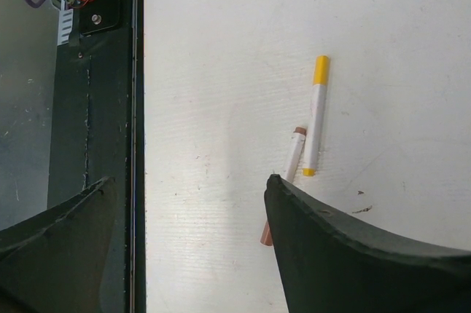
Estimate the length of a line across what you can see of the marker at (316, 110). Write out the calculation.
True span ≈ 12.2 cm
Opposite edges: (308, 175), (324, 55)
Span in pixels = sqrt((324 - 308)^2 + (175 - 55)^2) = 121 px
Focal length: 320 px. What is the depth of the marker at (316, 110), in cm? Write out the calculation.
Depth = focal length * true span / span in pixels = 320 * 12.2 / 121 = 32.3 cm
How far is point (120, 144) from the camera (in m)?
0.405
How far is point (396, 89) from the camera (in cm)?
29.6
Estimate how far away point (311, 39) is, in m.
0.332
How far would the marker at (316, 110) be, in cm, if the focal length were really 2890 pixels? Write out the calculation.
Depth = focal length * true span / span in pixels = 2890 * 12.2 / 121 = 291.4 cm
